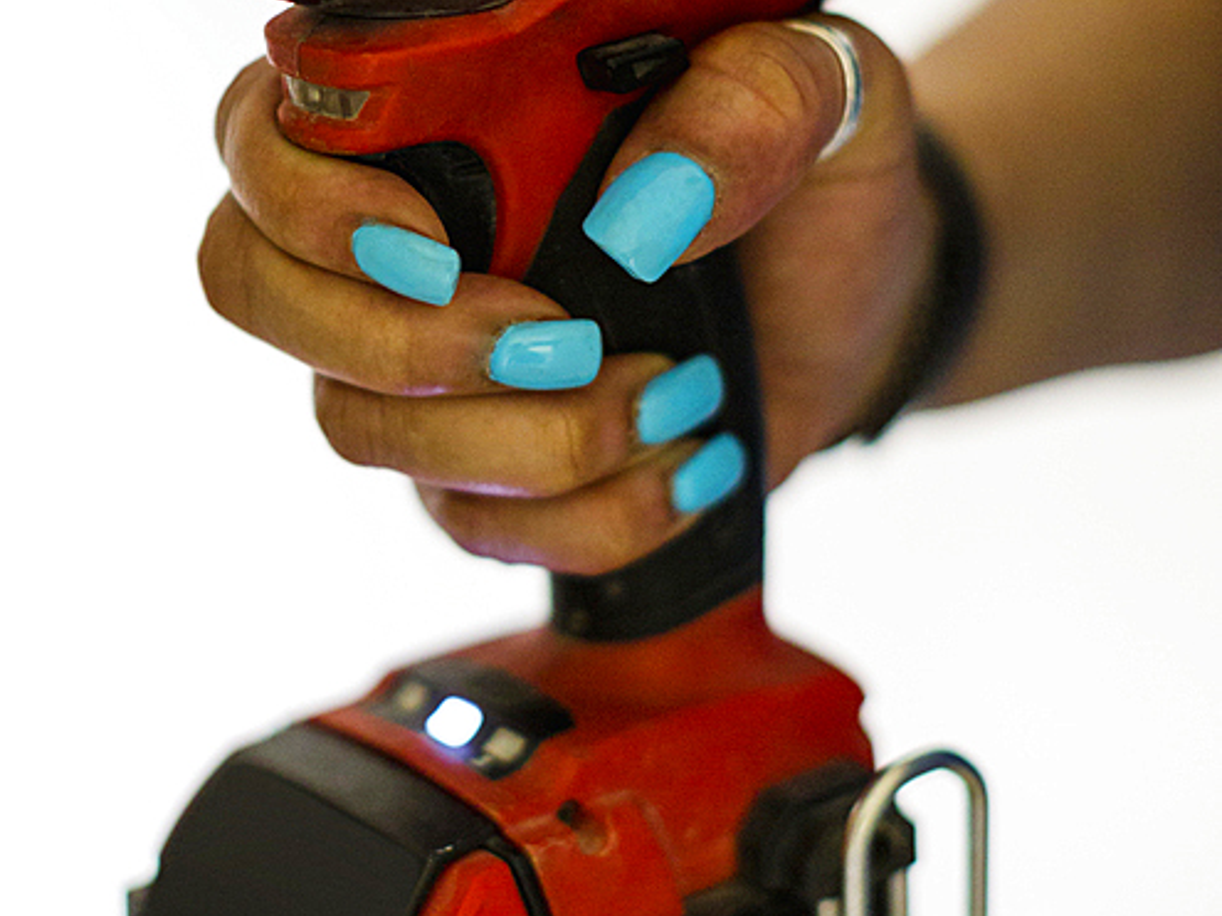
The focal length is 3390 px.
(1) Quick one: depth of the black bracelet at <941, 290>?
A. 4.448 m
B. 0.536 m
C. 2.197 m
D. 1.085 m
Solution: B.
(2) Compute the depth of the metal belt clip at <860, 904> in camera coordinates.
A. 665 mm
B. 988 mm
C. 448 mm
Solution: C.
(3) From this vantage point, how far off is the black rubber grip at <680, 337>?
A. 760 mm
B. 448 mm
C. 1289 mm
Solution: B.
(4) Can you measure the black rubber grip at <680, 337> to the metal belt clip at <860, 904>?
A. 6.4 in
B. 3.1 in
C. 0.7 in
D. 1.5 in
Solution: B.
